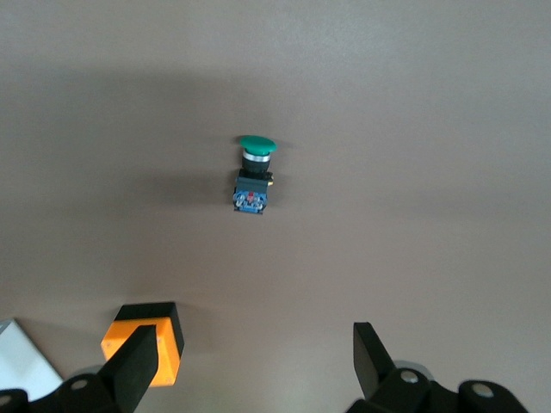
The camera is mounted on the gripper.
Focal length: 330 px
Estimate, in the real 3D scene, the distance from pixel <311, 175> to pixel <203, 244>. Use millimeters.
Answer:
Around 154 millimeters.
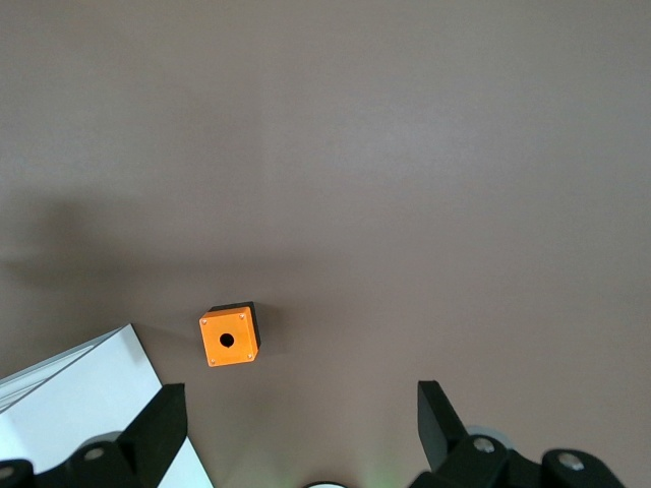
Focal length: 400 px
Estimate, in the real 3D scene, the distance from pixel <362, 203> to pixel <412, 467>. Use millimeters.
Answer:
Around 472 millimeters.
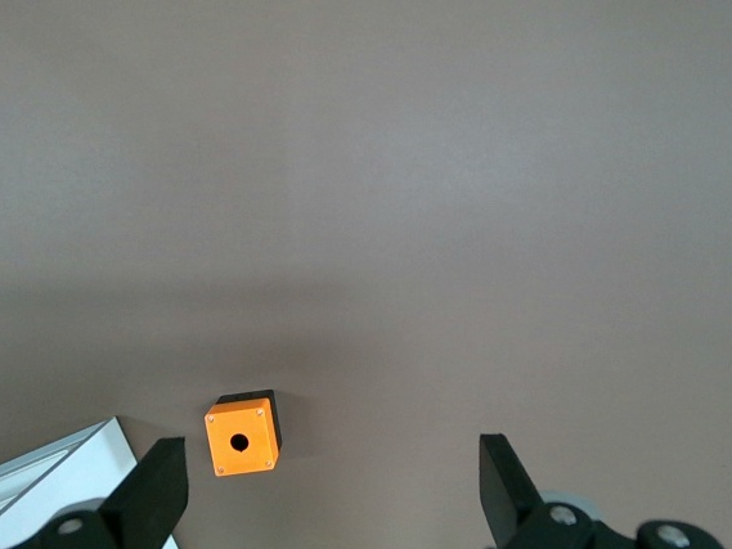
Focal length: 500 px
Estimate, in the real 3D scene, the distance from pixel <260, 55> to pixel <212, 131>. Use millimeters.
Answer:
Around 108 millimeters.
